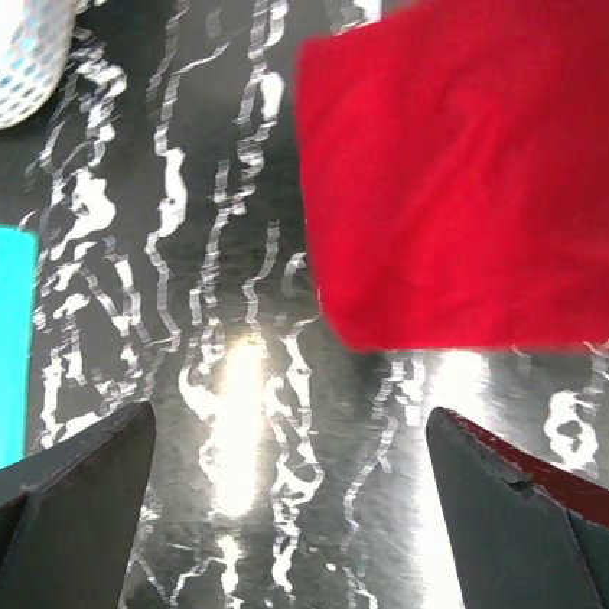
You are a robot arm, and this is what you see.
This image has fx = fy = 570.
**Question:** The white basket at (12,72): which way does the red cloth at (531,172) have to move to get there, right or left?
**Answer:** left

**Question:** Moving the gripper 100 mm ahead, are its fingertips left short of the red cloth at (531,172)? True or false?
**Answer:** True.

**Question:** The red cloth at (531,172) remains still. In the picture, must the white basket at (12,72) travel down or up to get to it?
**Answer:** down

